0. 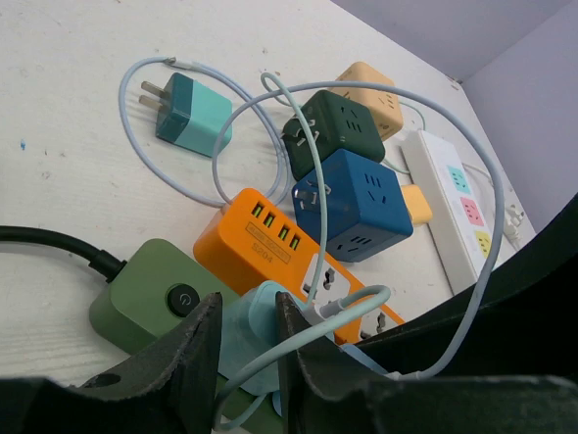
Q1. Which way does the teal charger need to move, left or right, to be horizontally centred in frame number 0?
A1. right

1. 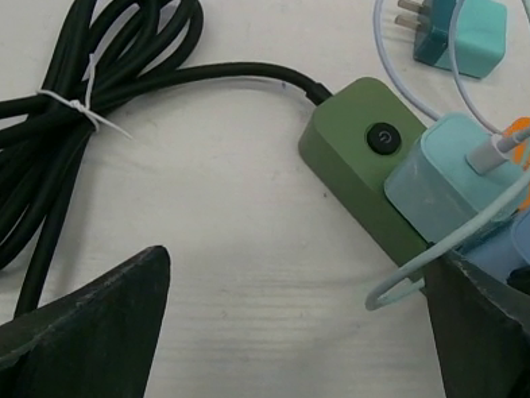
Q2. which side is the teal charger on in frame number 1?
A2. right

